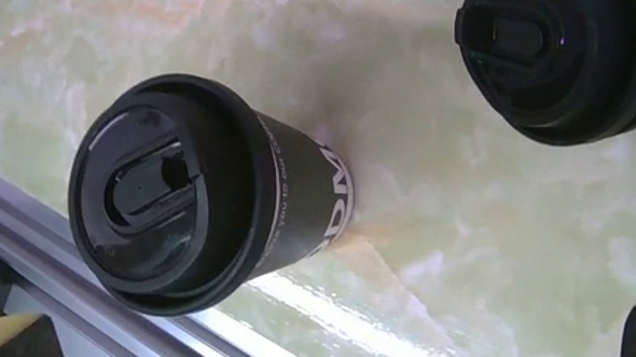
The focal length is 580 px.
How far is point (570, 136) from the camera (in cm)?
22.0
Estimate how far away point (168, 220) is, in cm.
19.4
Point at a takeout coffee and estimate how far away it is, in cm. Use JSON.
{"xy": [186, 189], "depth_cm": 19.3}
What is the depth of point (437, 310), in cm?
27.7
